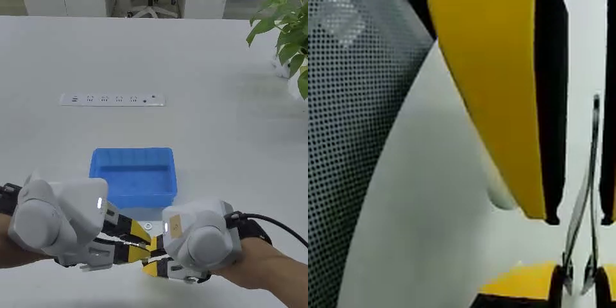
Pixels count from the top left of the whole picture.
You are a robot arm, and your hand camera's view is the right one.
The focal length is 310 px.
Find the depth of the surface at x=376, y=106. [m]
0.242 m
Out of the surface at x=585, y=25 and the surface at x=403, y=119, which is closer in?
the surface at x=403, y=119
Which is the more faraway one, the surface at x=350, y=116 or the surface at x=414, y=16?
the surface at x=414, y=16
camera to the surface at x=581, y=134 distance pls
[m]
0.190 m
